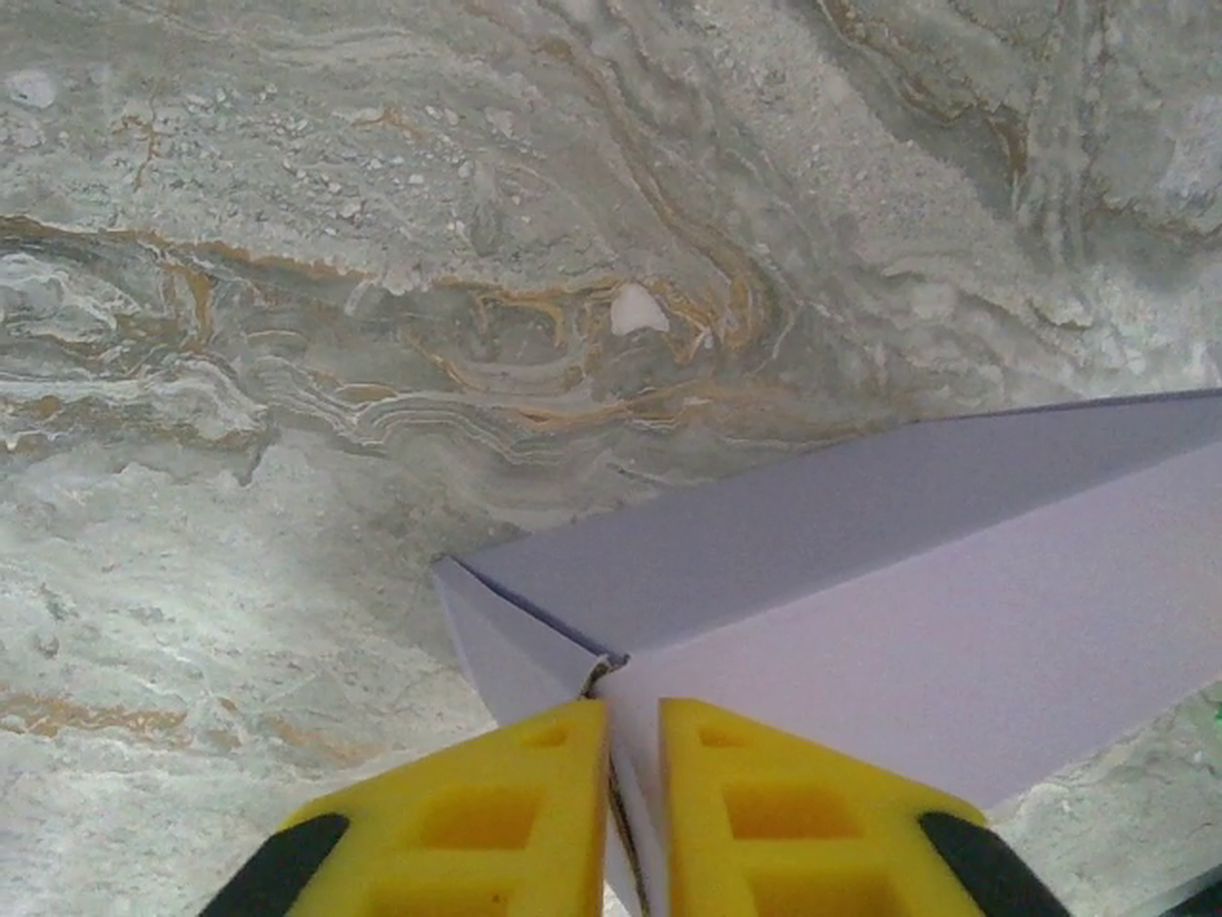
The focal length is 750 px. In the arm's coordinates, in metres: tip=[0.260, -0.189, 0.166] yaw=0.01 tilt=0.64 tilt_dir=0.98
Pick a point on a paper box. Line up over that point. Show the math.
Paper box: at (965, 600)
Going straight down, the gripper lands at: (605, 723)
Offset right in the picture: about 0.064 m
Offset up in the picture: about 0.013 m
Picture right, in the arm's axes = (cos(yaw), sin(yaw)) = (cos(0.01), sin(0.01)) = (1.000, 0.010)
Picture up, in the arm's axes = (-sin(yaw), cos(yaw)) = (-0.010, 1.000)
Move = offset right * picture right + offset up * picture up = 0.064 * (1.000, 0.010) + 0.013 * (-0.010, 1.000) = (0.064, 0.014) m
Target = tip + move = (0.260, -0.189) + (0.064, 0.014) = (0.324, -0.175) m
Distance to move = sqrt(0.064^2 + 0.014^2) = 0.066 m
Lined up to begin with (within 0.02 m)? 0.066 >= 0.02, so no
